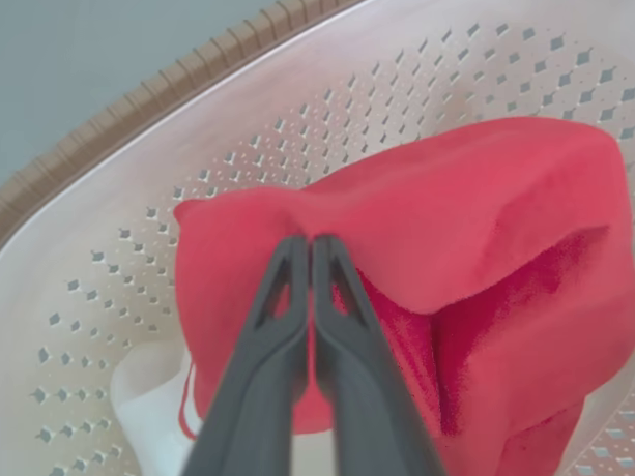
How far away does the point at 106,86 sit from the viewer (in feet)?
1.170

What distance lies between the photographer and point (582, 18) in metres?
0.186

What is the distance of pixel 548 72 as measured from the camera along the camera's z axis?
210 millimetres

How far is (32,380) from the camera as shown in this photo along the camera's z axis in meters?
0.198

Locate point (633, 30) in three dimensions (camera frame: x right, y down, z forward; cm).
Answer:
(11.8, -7.7, 17.9)

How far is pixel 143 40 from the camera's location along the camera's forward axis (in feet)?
1.204

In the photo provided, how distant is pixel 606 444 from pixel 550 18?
7.28 inches

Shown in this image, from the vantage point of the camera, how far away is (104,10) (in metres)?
0.372

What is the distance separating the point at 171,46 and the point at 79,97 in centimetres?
7.6

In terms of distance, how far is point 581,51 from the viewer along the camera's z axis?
0.644 feet

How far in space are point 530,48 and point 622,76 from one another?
0.037 metres

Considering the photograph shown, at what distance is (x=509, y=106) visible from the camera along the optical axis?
23.0cm

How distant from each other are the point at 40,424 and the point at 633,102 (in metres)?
0.263

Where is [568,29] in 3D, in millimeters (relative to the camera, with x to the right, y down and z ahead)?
(99, -82, 191)

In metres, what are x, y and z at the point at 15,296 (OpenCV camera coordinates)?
(-0.107, 0.021, 0.182)

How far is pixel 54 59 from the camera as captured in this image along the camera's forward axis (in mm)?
363
